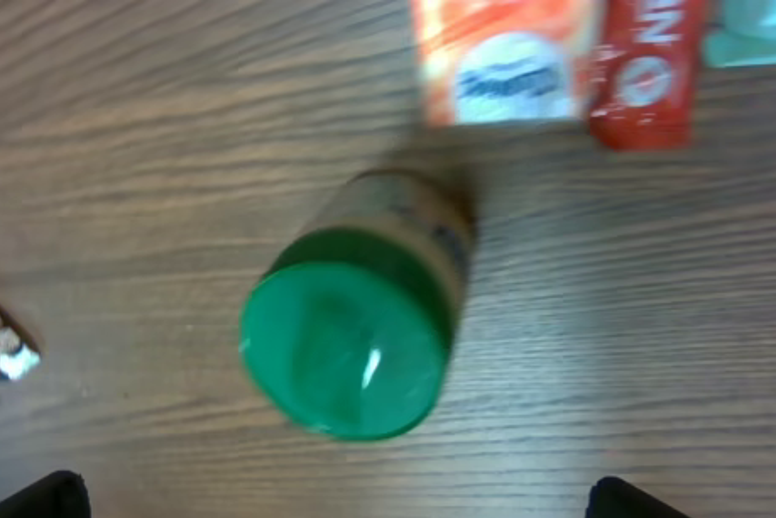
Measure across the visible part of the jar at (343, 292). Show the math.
Real size ~ 5.8 cm
Edges: (266, 273), (460, 321)
Size in the image = sqrt((460 - 266)**2 + (321 - 273)**2) = 200 px
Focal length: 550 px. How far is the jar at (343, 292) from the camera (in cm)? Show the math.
Distance = focal length * real size / size in the image = 550 * 5.8 / 200 = 15.9 cm
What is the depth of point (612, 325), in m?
0.219
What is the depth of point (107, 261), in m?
0.288
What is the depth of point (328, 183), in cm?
22.6
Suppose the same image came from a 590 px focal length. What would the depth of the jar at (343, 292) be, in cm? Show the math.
Distance = focal length * real size / size in the image = 590 * 5.8 / 200 = 17.1 cm
